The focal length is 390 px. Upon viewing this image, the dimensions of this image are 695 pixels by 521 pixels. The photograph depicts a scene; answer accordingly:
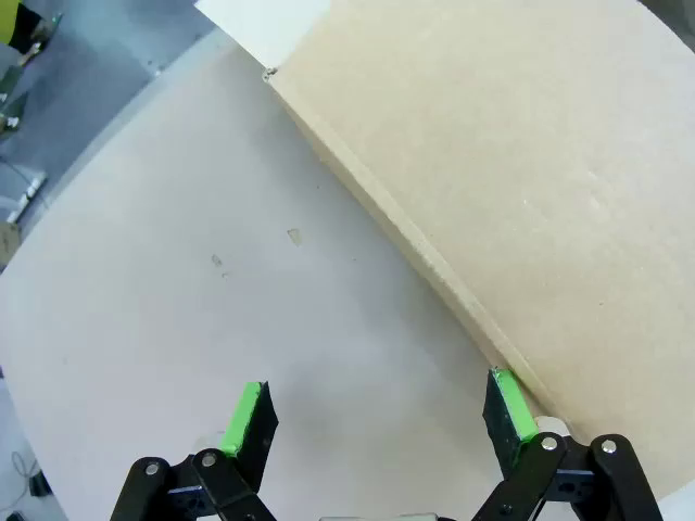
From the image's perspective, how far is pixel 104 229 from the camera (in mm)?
294

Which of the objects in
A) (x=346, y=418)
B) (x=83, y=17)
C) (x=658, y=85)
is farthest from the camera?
(x=83, y=17)

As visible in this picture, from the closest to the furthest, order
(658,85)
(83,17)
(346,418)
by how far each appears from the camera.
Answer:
(658,85) → (346,418) → (83,17)

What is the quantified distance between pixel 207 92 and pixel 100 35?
2.08 metres

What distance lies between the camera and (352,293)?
244 millimetres

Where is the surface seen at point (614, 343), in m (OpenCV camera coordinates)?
(0.087, 0.025, 0.106)

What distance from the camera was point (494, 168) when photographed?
0.12m

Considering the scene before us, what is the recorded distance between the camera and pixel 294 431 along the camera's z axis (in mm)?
240

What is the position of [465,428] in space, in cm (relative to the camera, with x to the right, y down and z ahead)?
(7.2, 9.9, 22.0)

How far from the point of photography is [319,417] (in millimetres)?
238

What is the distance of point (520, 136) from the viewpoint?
114 mm

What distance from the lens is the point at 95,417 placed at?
27.6cm

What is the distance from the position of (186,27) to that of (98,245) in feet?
5.29

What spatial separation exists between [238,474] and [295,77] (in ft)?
0.49

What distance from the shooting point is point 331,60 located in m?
0.14

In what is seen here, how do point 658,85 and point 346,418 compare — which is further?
point 346,418

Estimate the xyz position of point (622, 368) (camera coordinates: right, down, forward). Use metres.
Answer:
(0.091, 0.034, 0.105)

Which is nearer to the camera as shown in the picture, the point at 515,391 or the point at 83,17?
the point at 515,391

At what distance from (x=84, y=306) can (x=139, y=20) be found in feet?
6.31

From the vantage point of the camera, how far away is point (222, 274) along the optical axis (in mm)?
264

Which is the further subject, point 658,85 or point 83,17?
point 83,17

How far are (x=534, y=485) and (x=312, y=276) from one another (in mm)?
190

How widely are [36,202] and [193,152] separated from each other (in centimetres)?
188.4
